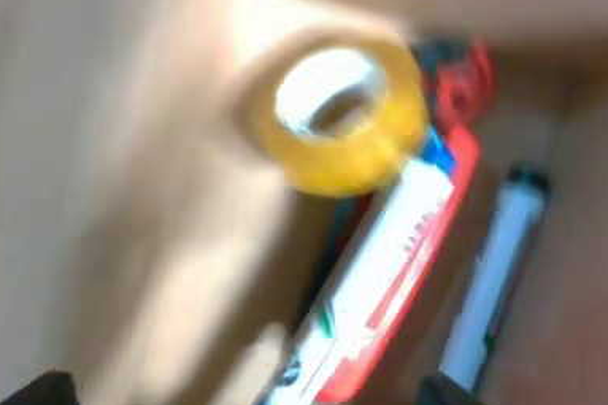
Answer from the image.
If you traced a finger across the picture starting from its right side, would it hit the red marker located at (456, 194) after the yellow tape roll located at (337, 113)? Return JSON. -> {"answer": "no"}
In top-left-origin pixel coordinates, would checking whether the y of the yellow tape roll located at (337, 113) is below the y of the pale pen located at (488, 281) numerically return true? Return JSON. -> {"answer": "yes"}
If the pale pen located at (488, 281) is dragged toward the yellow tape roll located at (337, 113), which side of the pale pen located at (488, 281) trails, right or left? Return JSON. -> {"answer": "right"}
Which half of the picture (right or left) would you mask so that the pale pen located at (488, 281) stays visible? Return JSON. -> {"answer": "left"}
